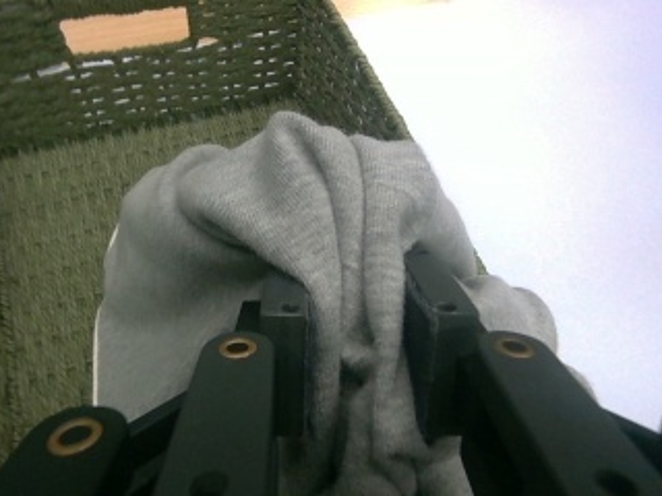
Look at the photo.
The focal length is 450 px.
1. How far does the camera sit from the point at [377, 164]? Report lengths in cm.
9.6 cm
2. I want the one farther from the camera, the point at [205, 127] or the point at [303, 160].
the point at [205, 127]
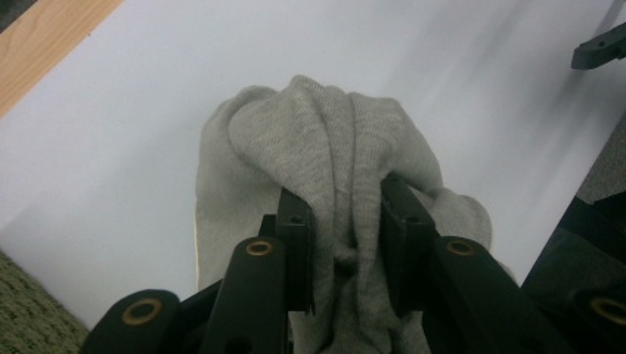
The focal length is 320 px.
3. How far does the camera sit from the point at [139, 227]? Report lengths in cm.
29.5 cm
4. I want the one farther from the camera, the grey cloth located at [325, 148] or the point at [298, 47].
the point at [298, 47]
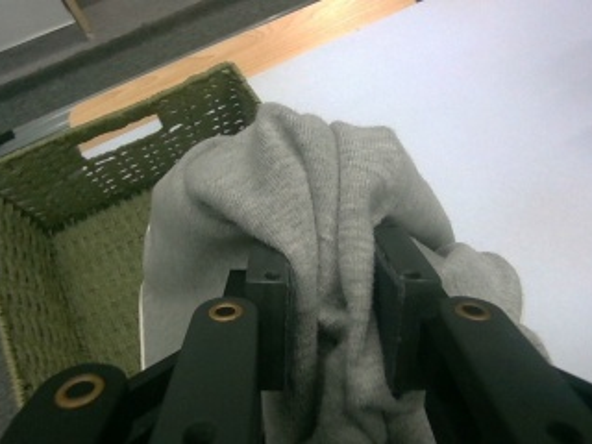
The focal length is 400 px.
5. How far does the camera sit from the basket located at [37, 241]? Report lengths in cm.
39.5 cm
6. I want the one farther from the camera, the point at [152, 396] or the cloth located at [333, 230].
the cloth located at [333, 230]
